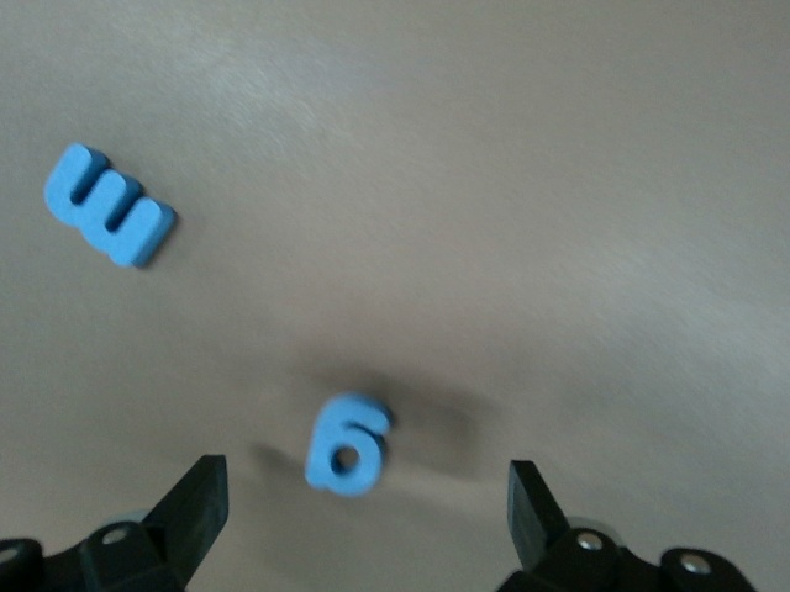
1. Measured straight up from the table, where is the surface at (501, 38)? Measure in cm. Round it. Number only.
0
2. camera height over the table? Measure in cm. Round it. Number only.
16
